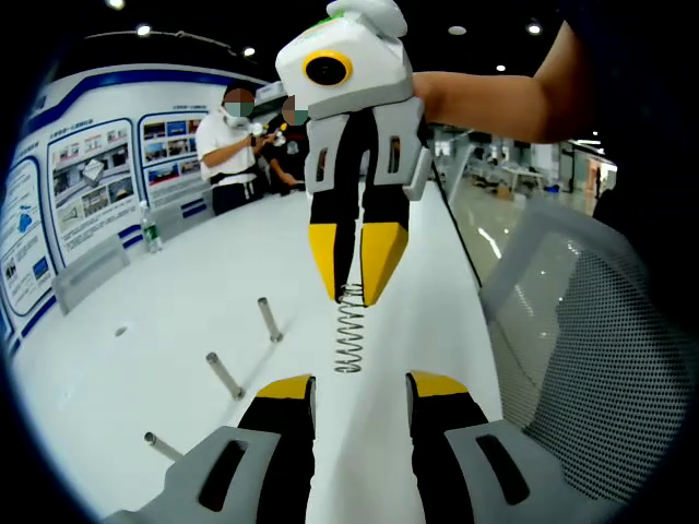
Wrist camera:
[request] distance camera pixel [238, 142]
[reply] around 45.1 inches
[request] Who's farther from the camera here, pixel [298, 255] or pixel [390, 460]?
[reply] pixel [298, 255]
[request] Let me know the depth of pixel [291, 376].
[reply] around 8.2 inches
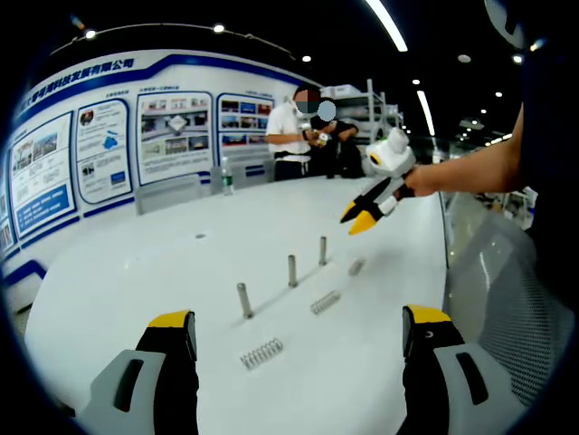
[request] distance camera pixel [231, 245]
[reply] around 18.3 inches
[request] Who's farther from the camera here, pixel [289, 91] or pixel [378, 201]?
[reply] pixel [289, 91]
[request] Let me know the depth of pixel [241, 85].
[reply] around 81.5 inches
